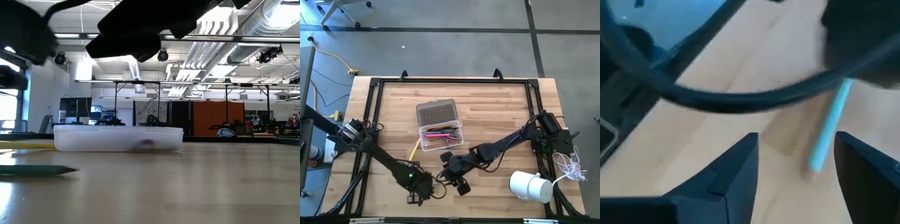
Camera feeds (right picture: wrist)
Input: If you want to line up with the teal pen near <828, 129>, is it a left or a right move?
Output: Right.
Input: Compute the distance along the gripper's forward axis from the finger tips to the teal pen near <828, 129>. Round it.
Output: 10 cm.
